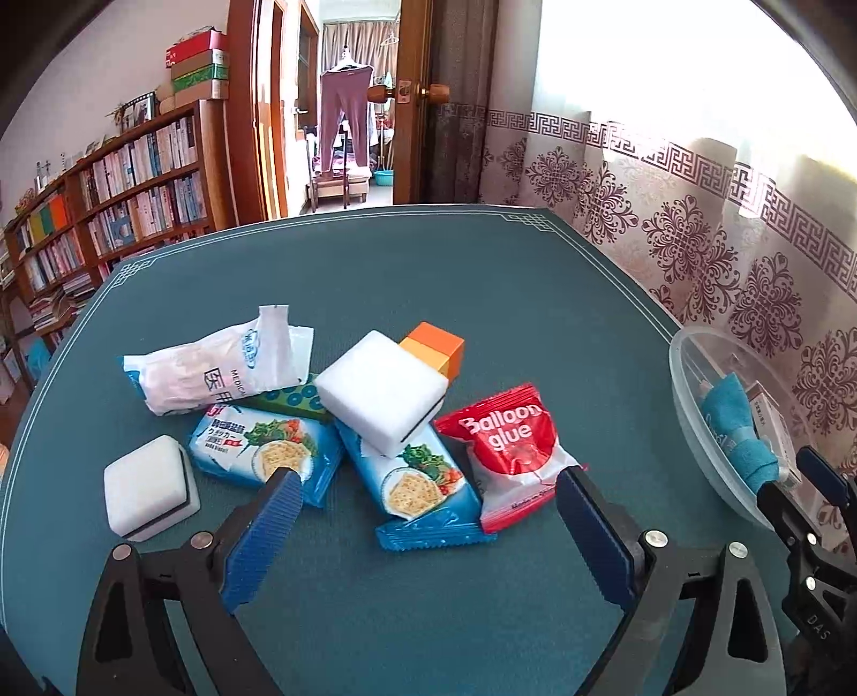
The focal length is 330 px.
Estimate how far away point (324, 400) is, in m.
0.15
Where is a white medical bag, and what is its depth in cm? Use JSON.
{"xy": [209, 369], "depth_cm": 15.7}
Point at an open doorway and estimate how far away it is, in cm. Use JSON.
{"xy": [348, 107], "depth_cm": 181.6}
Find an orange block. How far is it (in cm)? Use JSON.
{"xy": [437, 348], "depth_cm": 20.1}
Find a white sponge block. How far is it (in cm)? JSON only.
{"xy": [383, 391], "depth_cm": 15.1}
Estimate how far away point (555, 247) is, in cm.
39.9
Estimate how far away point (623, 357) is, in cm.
25.6
